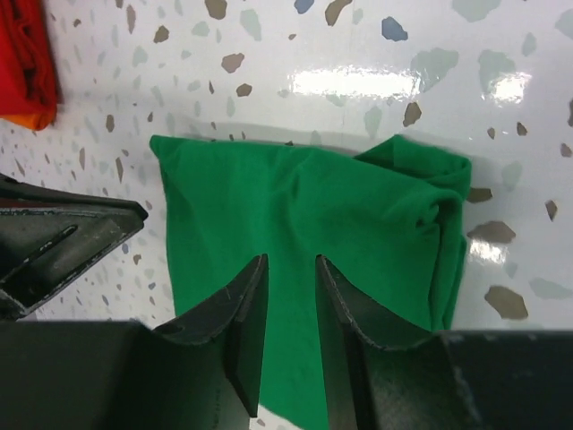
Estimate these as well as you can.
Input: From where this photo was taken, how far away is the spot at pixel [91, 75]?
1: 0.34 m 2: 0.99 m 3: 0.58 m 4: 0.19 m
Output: 1
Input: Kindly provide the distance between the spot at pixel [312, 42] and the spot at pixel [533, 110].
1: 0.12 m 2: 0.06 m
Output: 1
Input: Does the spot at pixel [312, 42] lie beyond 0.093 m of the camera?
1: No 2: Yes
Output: 2
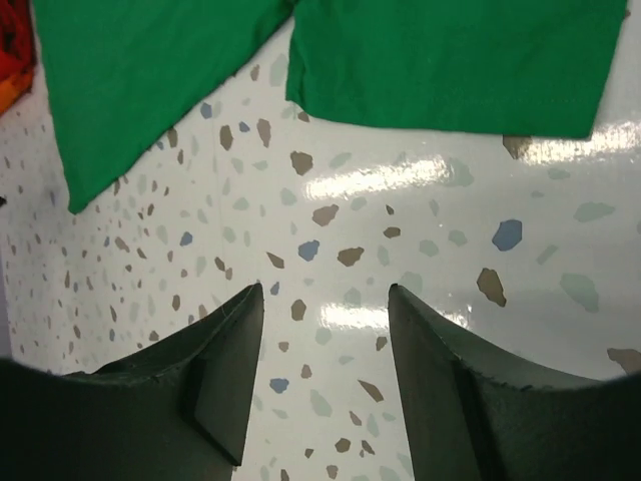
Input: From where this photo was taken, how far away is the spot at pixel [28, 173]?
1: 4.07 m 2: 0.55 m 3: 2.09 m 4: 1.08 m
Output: 2
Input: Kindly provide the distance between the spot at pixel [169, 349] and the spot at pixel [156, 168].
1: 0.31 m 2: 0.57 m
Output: 1
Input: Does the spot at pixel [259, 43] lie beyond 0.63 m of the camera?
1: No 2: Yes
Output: 1
